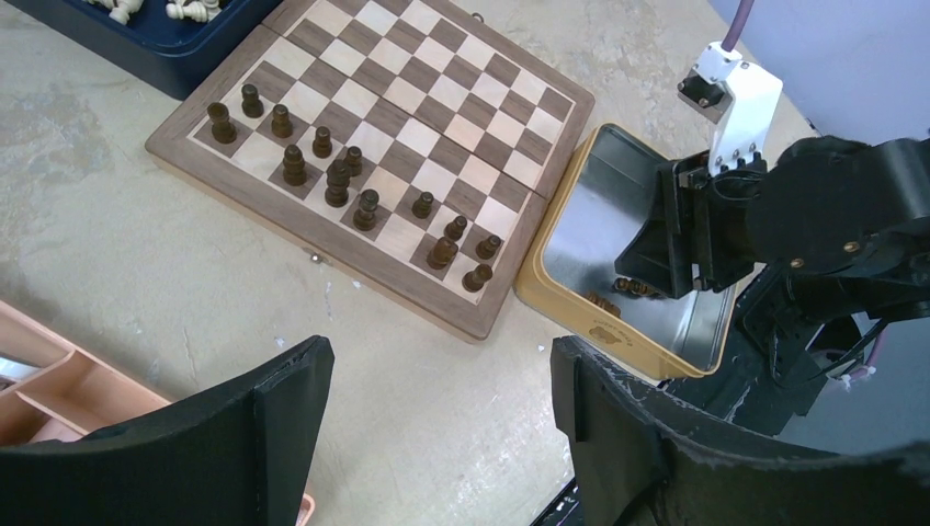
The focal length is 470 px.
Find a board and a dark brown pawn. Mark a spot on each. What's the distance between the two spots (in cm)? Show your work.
Board: pixel (392, 71), depth ≈ 41.6 cm
Dark brown pawn: pixel (217, 112), depth ≈ 32.6 cm
Gap in the image plane ≈ 12.5 cm
Depth gap = 41.6 - 32.6 = 9.0 cm
Total distance = √(gap in the image plane² + depth gap²) = √(12.5² + 9.0²) = 15.4 cm
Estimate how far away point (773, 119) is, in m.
0.61
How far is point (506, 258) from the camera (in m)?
0.40
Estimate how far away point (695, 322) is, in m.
0.45
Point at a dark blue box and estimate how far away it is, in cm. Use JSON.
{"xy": [169, 49], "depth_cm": 32.7}
